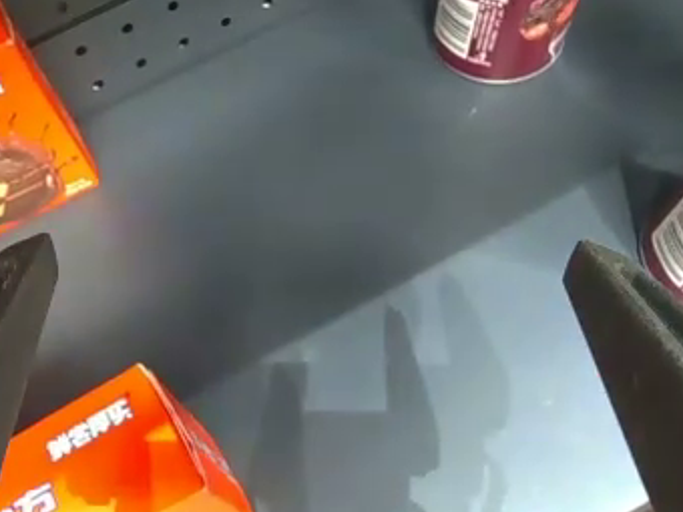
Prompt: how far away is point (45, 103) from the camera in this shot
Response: Approx. 26.3cm.

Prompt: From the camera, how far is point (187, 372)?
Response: Approx. 27.2cm.

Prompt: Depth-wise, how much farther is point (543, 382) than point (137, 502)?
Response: Approx. 12.3cm.

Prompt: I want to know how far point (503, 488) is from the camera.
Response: Approx. 25.4cm.

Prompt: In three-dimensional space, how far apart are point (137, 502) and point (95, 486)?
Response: Approx. 1.1cm.

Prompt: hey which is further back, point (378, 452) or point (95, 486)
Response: Point (378, 452).

